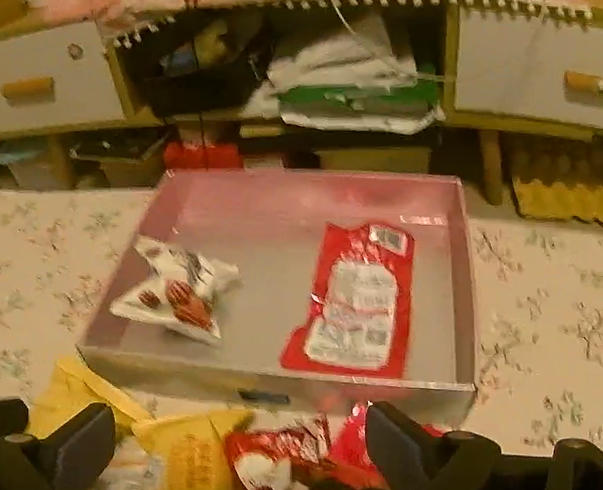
Give me the range from the camera to the box at column 286, row 376.

28.7 centimetres

How far away from the viewer does the red packets at column 320, row 477 sit?

26.2 centimetres

Tell me how far it is between the box at column 286, row 376 and the red packets at column 320, row 477.

6.0 centimetres

What distance is the point at column 164, row 302 from the camera at?

33.5 centimetres

How far does the camera sit from the yellow packet at column 188, row 474?

23.9 centimetres

